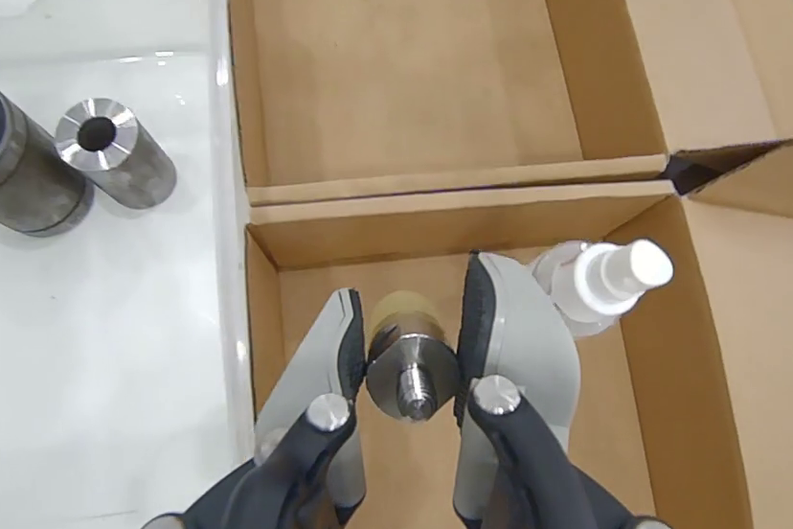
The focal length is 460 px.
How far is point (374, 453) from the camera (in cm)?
24.7
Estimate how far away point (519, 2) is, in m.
0.317
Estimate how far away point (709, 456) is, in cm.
22.8
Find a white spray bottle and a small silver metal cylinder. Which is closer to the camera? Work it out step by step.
White spray bottle: pixel (592, 284), depth ≈ 15.8 cm
Small silver metal cylinder: pixel (102, 140), depth ≈ 21.7 cm
Depths: 15.8 < 21.7
Closer to the camera: white spray bottle
